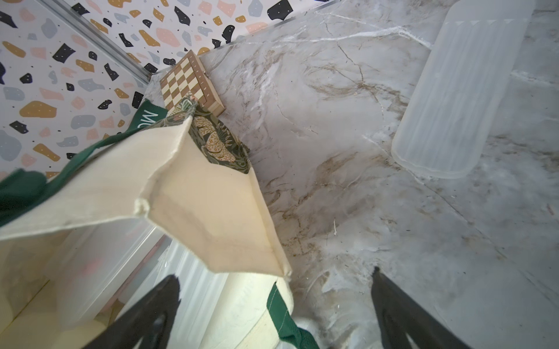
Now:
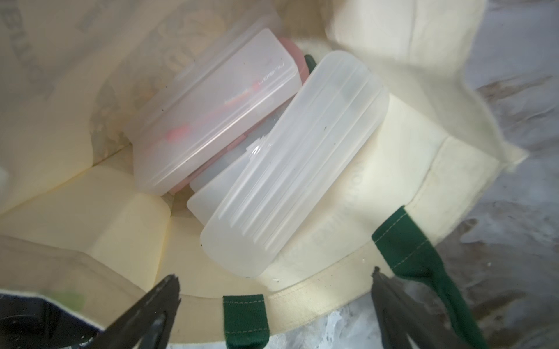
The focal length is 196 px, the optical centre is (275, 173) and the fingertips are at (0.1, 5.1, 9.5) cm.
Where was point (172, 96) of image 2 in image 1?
[82, 235]
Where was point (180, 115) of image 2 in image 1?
[91, 250]
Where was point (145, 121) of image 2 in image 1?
[62, 261]
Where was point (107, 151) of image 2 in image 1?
[29, 294]
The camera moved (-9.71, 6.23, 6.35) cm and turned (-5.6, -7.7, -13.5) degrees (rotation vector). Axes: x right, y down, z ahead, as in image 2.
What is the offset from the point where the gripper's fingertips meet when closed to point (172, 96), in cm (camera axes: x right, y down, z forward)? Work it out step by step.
Match in image 1: (82, 235)
Lens distortion: small, but non-square pixels can throw off triangulation
Depth by eye ≈ 21.1 cm
Right of the camera ≈ -11.1 cm
Down from the camera ≈ -7.7 cm
Offset = (right, down, depth) - fingertips = (-11.1, -7.7, 21.1) - (0.1, 5.1, 9.5) = (-11.2, -12.8, 11.6) cm
Between the fingers? no
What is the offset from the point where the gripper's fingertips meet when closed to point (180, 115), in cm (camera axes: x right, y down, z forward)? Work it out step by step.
Match in image 1: (91, 250)
Lens distortion: small, but non-square pixels can throw off triangulation
Depth by eye ≈ 20.7 cm
Right of the camera ≈ -10.0 cm
Down from the camera ≈ -5.7 cm
Offset = (right, down, depth) - fingertips = (-10.0, -5.7, 20.7) - (0.1, 5.1, 9.5) = (-10.1, -10.8, 11.2) cm
Between the fingers? no
